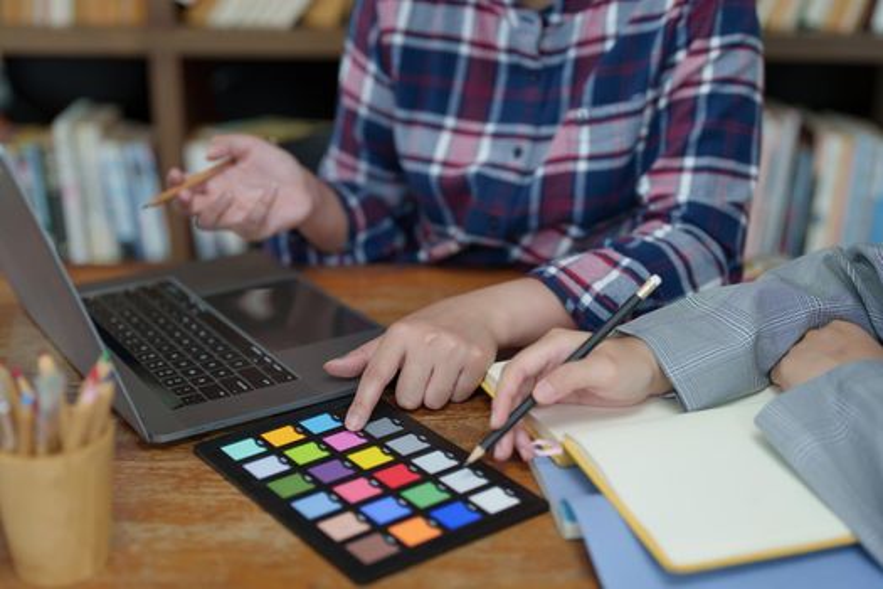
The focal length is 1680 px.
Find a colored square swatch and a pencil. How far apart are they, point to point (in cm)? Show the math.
Colored square swatch: pixel (493, 500), depth ~ 112.3 cm
Pencil: pixel (571, 357), depth ~ 122.1 cm
Difference in the image plane ~ 11.0 cm
Depth difference = 122.1 - 112.3 = 9.8 cm
Straight-line distance = sqrt(difference in the image plane**2 + depth difference**2) = sqrt(11.0**2 + 9.8**2) = 14.7 cm
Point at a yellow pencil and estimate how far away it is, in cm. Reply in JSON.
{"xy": [189, 184], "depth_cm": 152.4}
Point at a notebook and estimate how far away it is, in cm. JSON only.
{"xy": [695, 480], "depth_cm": 108.9}
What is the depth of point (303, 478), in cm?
114.6
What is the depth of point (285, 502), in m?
1.119
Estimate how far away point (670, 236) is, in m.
1.475
